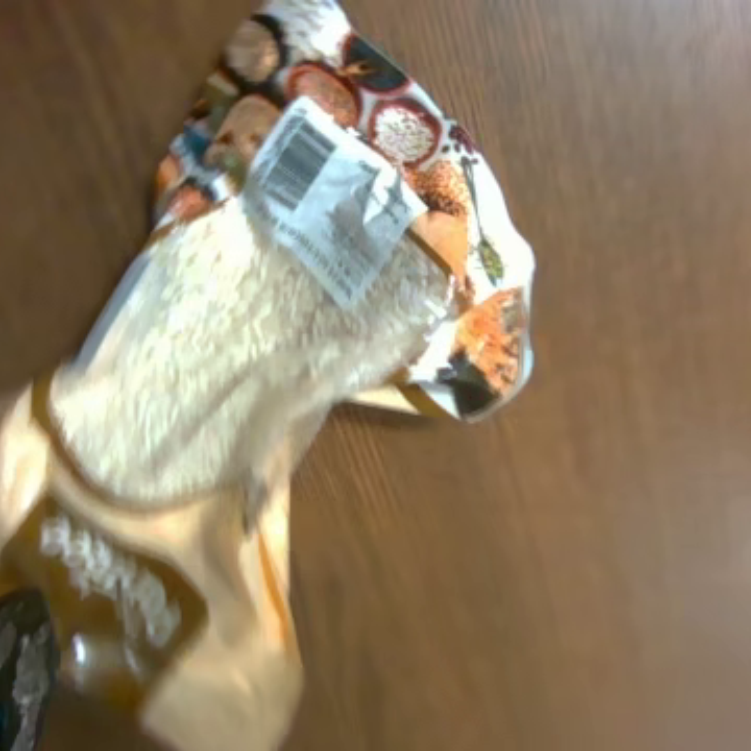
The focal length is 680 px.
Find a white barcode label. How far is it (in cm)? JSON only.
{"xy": [330, 199], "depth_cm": 18.9}
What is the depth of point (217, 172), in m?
0.193
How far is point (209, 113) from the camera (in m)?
0.192
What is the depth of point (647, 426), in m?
0.249
